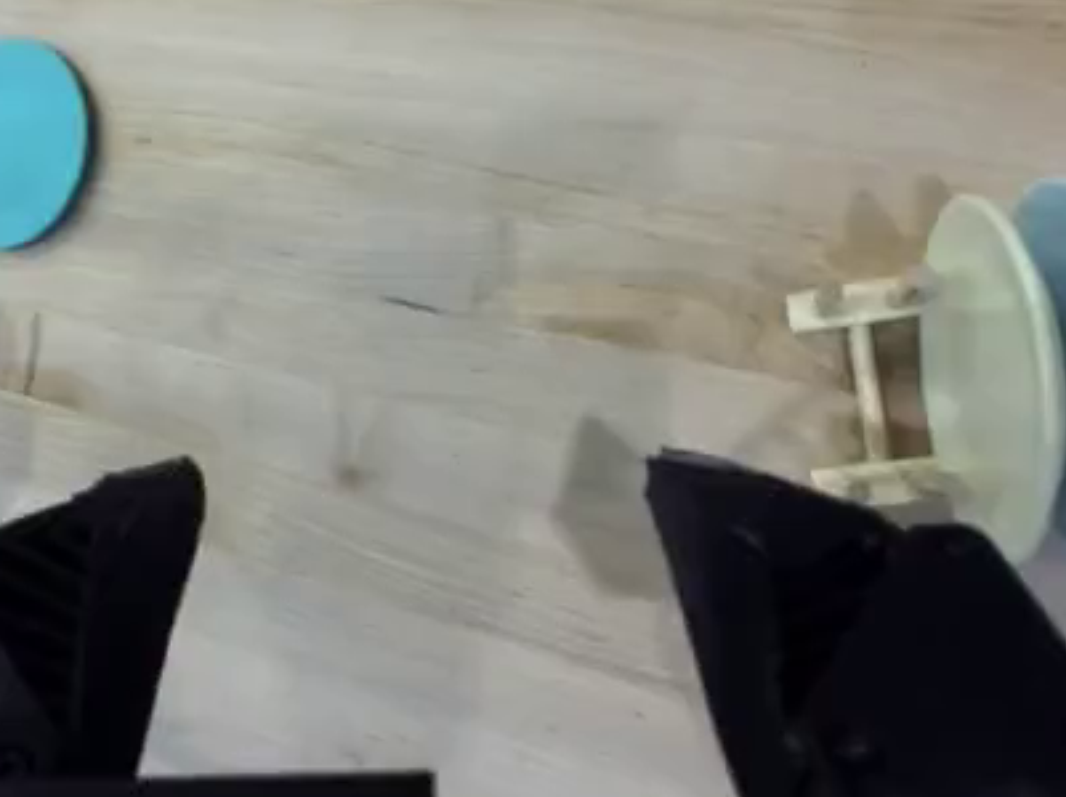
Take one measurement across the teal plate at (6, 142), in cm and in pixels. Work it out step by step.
True size ≈ 11.6 cm
Edges: (9, 38), (9, 251)
Size in pixels = 251 - 38 = 213 px
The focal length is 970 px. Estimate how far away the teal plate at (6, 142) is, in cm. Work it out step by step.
Distance = focal length * true size / size in pixels = 970 * 11.6 / 213 = 52.8 cm
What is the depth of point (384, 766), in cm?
44.7
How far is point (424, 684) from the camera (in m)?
0.439
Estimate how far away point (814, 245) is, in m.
0.381
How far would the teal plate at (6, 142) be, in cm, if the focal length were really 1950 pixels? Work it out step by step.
Distance = focal length * true size / size in pixels = 1950 * 11.6 / 213 = 106.2 cm
